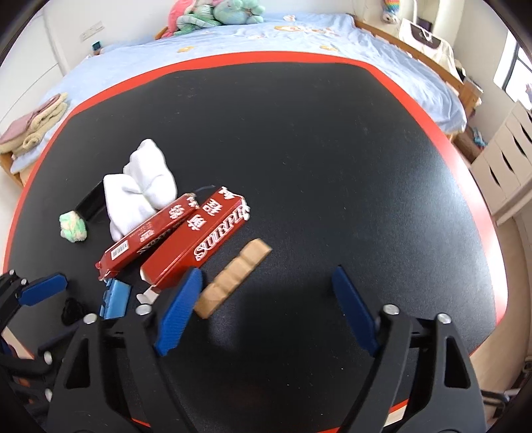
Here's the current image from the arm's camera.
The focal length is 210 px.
**Question:** How wide must the gripper open to fit around the tan segmented block?
**Answer:** 1.3 cm

**Question:** Along the viewing direction, how far away is the tan segmented block?
**Answer:** 11.5 cm

